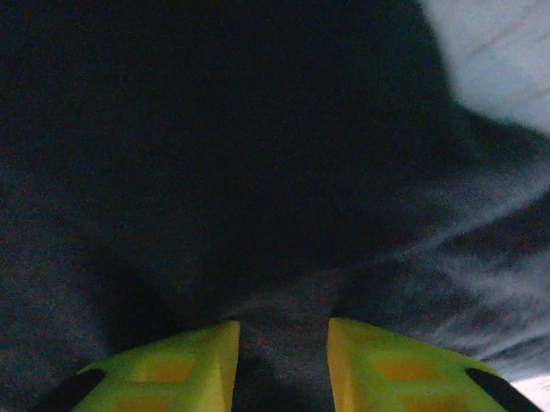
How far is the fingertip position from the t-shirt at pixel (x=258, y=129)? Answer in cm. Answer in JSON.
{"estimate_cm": 5.9}

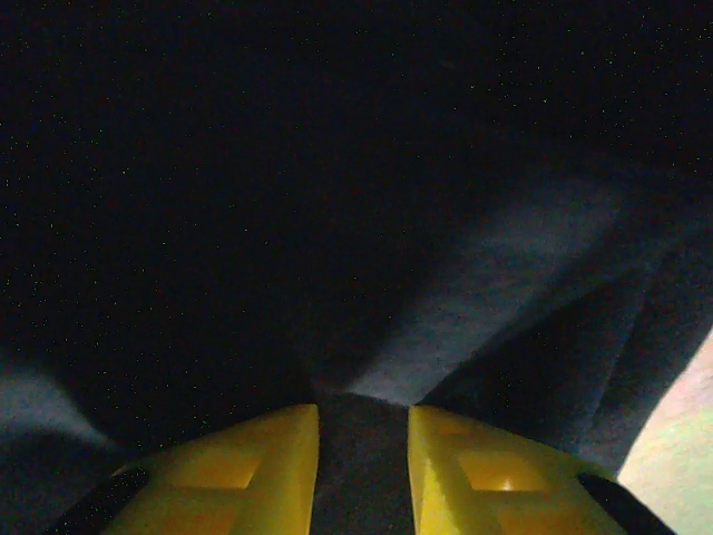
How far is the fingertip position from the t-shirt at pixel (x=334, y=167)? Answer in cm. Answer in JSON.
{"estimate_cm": 5.7}

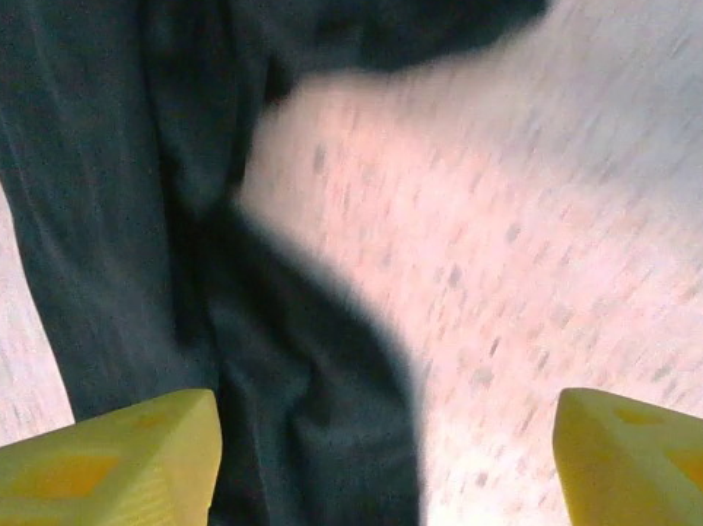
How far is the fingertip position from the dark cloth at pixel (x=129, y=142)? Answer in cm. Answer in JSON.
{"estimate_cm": 14.0}

